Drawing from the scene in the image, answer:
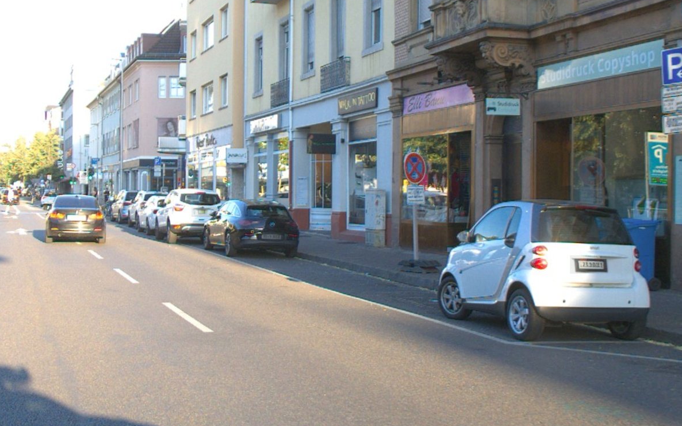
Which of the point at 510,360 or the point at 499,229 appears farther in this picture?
the point at 499,229

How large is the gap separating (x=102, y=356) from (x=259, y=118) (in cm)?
2974

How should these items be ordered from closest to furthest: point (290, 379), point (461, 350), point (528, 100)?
point (290, 379), point (461, 350), point (528, 100)

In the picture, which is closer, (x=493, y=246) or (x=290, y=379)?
(x=290, y=379)

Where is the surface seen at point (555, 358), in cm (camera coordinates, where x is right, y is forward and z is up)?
(214, 958, -139)

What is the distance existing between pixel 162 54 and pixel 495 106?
181 ft

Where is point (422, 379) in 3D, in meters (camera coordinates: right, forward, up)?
(0.70, 8.12, -1.36)

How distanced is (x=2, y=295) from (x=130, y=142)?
64764mm

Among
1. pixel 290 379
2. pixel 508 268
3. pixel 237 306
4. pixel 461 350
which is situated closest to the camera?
pixel 290 379

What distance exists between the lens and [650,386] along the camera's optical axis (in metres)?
8.16

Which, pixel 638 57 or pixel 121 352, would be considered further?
pixel 638 57

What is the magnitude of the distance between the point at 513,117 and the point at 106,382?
45.8 feet

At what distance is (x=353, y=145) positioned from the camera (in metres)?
28.8

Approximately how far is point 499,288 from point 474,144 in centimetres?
952

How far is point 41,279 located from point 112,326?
5.98m

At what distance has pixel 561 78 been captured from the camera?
17695 mm

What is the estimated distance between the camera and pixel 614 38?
1626 cm

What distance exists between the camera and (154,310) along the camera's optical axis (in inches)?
491

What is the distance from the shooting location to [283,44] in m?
35.2

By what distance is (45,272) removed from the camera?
58.5 feet

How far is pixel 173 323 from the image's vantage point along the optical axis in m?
11.2

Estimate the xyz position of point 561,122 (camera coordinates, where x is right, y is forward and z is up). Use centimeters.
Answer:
(430, 1852, 169)

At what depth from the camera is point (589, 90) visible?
16912 mm
